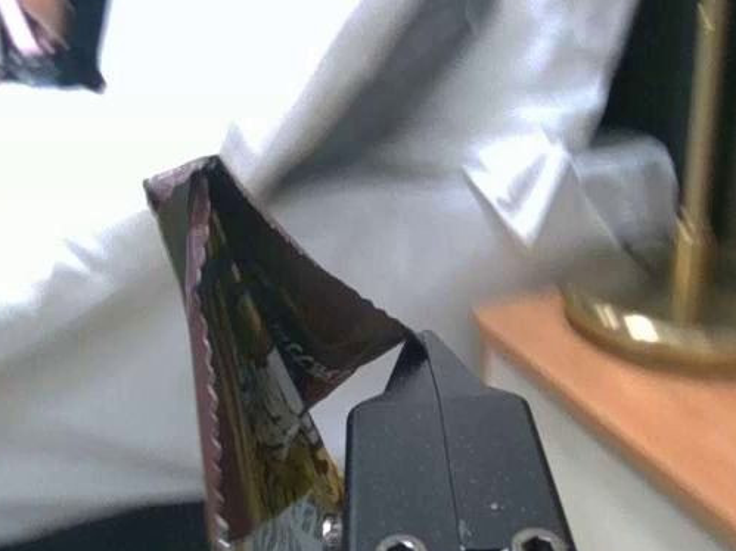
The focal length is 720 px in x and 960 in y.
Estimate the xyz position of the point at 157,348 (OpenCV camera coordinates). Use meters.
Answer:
(-0.188, 0.050, 0.638)

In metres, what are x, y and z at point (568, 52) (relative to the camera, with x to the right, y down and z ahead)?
(0.213, -0.176, 0.780)

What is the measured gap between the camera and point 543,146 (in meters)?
0.773

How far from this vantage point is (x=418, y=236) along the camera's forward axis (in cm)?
72.6

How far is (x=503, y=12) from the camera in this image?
805 millimetres

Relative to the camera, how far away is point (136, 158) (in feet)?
2.037

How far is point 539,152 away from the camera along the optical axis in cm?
77.0

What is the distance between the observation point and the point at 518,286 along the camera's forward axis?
30.13 inches

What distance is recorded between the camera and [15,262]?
0.558m

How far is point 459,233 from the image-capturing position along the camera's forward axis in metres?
0.740

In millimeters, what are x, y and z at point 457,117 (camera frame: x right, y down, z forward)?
(101, -132, 825)

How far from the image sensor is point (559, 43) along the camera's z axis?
2.559ft
